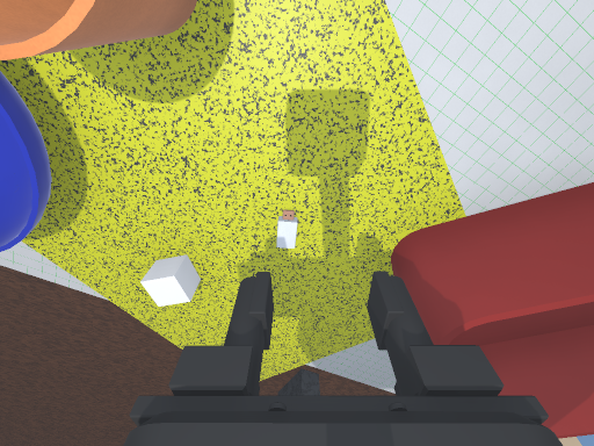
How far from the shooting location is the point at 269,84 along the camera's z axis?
5.72 inches

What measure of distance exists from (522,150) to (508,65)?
0.179ft

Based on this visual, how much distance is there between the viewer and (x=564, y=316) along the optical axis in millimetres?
241

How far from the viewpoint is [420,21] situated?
0.131 metres

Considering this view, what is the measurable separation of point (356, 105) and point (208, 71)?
8.6 cm

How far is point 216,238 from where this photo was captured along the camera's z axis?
0.201 meters

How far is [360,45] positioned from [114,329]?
194.8 centimetres

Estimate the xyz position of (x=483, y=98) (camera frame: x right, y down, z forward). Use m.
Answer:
(0.108, -0.073, 0.149)

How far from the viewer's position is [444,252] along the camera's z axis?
0.551ft

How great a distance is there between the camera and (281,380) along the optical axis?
71.86 inches

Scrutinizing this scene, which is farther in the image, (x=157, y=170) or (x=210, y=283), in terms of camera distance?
(x=210, y=283)

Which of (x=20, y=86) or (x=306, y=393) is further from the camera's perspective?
(x=306, y=393)

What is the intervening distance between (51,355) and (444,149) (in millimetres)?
2471

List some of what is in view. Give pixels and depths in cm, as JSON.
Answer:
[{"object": "cube", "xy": [172, 280], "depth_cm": 18.7}, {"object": "plug", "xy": [287, 230], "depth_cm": 18.6}]

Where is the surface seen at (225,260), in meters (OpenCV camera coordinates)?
(-0.059, 0.031, 0.212)

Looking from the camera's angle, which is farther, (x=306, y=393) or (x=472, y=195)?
(x=306, y=393)

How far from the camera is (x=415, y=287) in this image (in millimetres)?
167

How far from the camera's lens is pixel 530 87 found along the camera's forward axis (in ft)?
0.479
